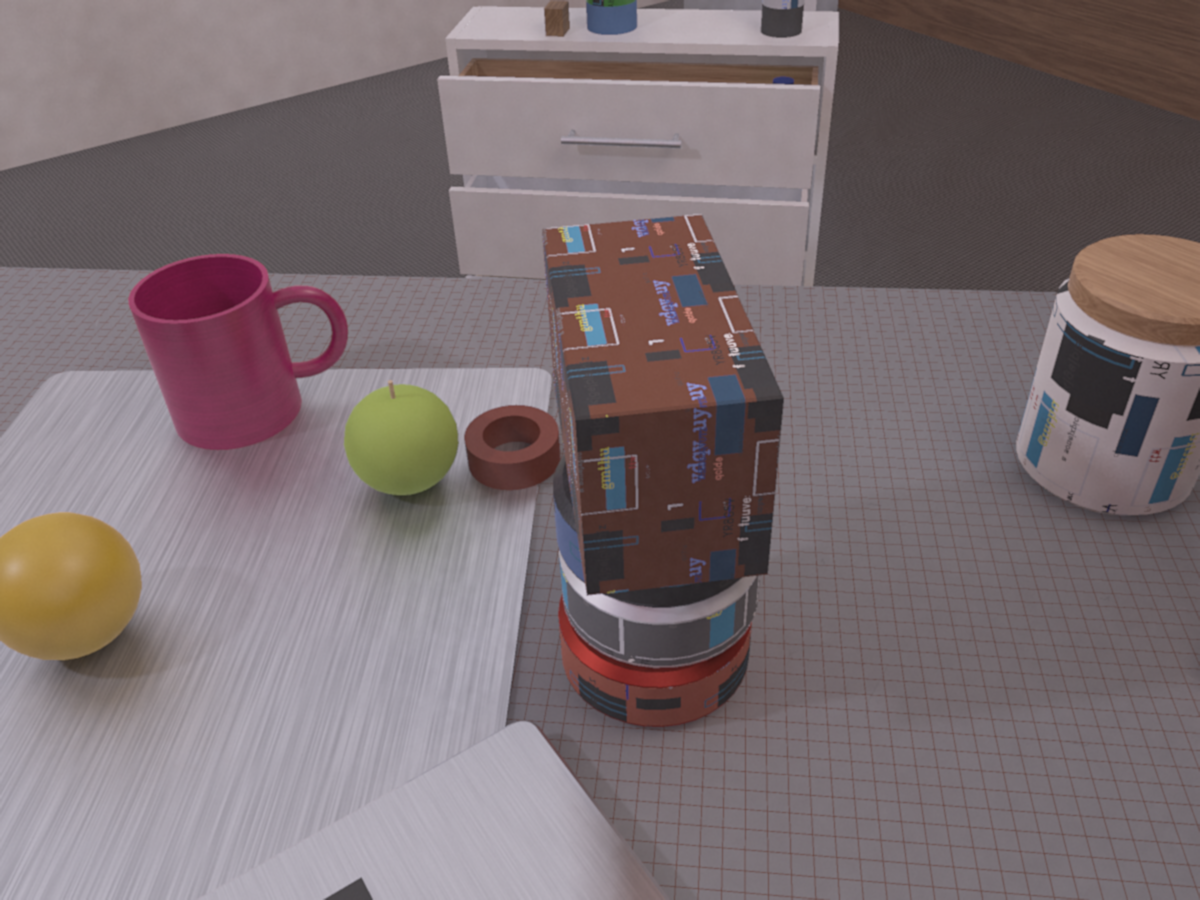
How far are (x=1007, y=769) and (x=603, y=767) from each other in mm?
165

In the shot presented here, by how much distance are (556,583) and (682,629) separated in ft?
0.389

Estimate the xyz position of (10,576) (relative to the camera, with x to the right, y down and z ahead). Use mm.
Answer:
(-251, 54, 442)

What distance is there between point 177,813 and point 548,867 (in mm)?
156

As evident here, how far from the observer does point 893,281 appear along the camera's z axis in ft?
8.332

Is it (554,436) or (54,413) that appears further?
(54,413)

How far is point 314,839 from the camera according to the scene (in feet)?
1.292

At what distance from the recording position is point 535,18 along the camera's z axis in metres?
1.606

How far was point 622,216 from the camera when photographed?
1.529m

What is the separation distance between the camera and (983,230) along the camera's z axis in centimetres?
272.3

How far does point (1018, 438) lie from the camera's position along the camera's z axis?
56.8 cm

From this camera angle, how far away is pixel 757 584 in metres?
0.429

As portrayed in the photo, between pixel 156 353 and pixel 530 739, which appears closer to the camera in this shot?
pixel 530 739

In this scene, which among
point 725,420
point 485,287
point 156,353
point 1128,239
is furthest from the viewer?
point 485,287

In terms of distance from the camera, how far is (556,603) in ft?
1.648

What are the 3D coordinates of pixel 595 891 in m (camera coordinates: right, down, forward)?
(-0.002, 0.159, 0.374)

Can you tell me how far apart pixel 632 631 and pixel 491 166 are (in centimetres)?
123.8
